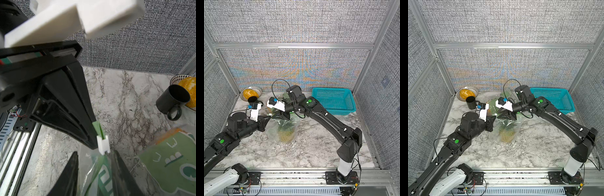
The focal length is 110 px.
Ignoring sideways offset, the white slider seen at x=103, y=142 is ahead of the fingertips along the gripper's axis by 7 millimetres.
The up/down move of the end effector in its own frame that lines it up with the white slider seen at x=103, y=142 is 9 millimetres up.
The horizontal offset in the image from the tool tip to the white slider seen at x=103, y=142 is 6 millimetres right.
